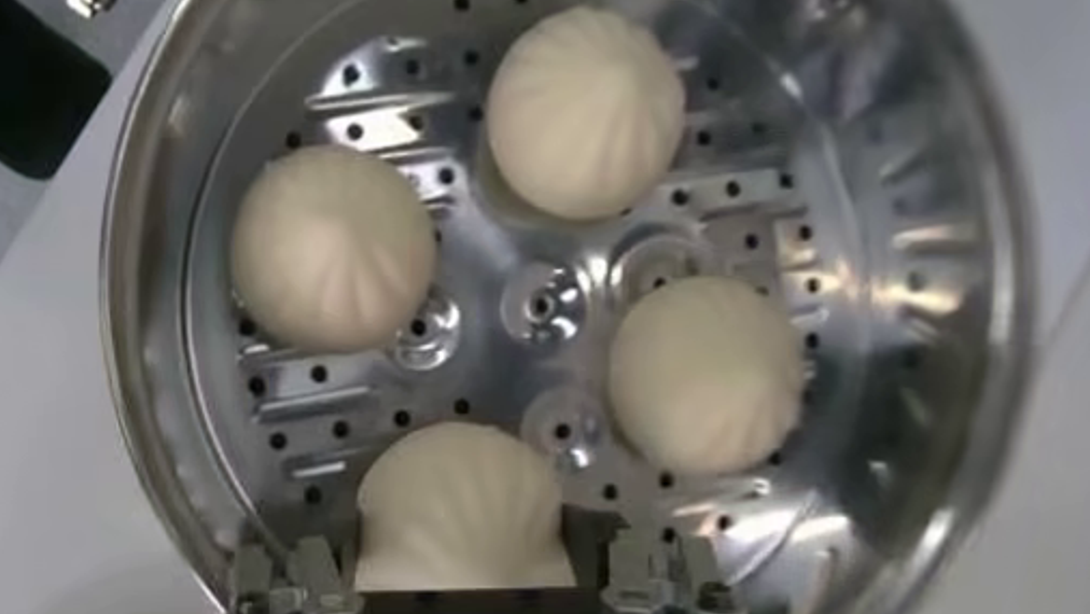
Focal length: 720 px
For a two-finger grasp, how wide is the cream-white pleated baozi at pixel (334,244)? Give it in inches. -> 2.7 in
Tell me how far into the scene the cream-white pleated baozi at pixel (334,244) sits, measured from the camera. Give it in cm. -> 22.9 cm
